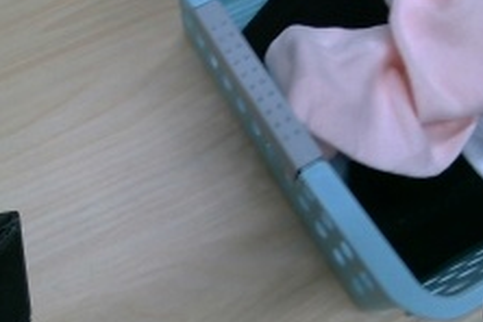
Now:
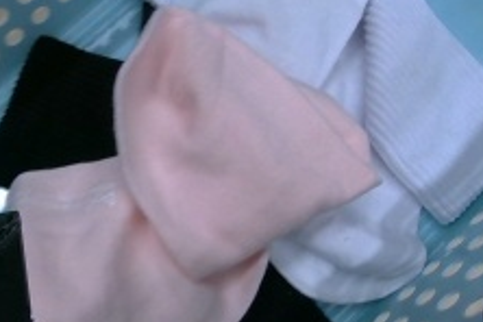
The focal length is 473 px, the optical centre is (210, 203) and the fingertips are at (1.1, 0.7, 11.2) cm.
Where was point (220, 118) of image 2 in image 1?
[472, 0]
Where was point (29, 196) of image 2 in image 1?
[301, 35]
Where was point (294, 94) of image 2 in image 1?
out of view
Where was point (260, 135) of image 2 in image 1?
out of view
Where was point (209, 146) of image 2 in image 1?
[458, 19]
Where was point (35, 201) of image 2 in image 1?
[309, 36]
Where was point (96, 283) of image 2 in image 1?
[357, 90]
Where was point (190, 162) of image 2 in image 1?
[436, 31]
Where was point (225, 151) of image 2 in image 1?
[467, 25]
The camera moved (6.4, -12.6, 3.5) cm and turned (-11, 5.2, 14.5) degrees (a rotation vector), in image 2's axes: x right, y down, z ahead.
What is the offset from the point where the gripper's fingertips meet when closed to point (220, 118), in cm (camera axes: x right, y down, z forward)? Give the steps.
Same point in image 1: (472, 0)
Lens distortion: small
Corrected for the turn = (472, 0) rotated by (11, -5.2, -14.5) degrees = (372, -168)
Shift in y = -168 − 118 = -286 px
Pixels from centre = -168 − 203 = -371 px
Depth = (focal length × move down − pixels from centre × move ahead) / shift = (473 × (-12.6) − (-371) × 3.5) / (-286) = (-5959.8 − (-1298.5)) / (-286) = -4661.3 / (-286) = 16.3 cm
Right of the camera = (x − centre x) × depth / focal length = (220 − 210) × 16.3 / 473 = 0.3 cm
Down from the camera = (y − centre y) × depth / focal length = (118 − 203) × 16.3 / 473 = -2.9 cm
From the fingertips = (right, down, depth) − fingertips = (0.3, -2.9, 16.3) − (1.1, 0.7, 11.2) = (-0.8, -3.6, 5.1) cm
Between the fingers? no
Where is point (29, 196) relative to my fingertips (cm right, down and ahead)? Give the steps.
Same point in image 1: (301, 35)
Lens distortion: small
Corrected for the turn = (301, 35) rotated by (11, -5.2, -14.5) degrees = (203, -87)
Shift in y = -87 − 196 = -283 px
Pixels from centre = -87 − 203 = -290 px
Depth = (focal length × move down − pixels from centre × move ahead) / shift = (473 × (-12.6) − (-290) × 3.5) / (-283) = (-5959.8 − (-1015)) / (-283) = -4944.8 / (-283) = 17.5 cm
Right of the camera = (x − centre x) × depth / focal length = (29 − 210) × 17.5 / 473 = -6.7 cm
Down from the camera = (y − centre y) × depth / focal length = (196 − 203) × 17.5 / 473 = -0.3 cm
From the fingertips = (right, down, depth) − fingertips = (-6.7, -0.3, 17.5) − (1.1, 0.7, 11.2) = (-7.8, -1.0, 6.3) cm
Between the fingers? no
